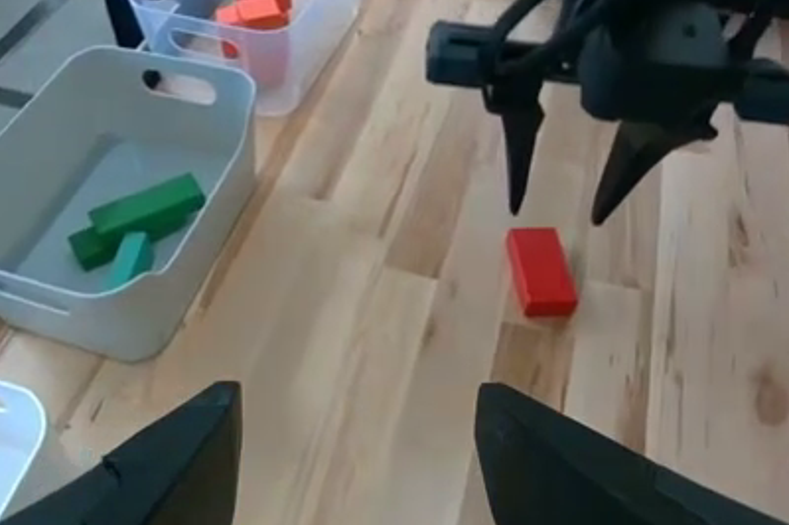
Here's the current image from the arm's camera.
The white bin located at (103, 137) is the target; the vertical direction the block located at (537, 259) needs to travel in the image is up.
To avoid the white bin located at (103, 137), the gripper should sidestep right.
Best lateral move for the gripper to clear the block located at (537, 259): left.
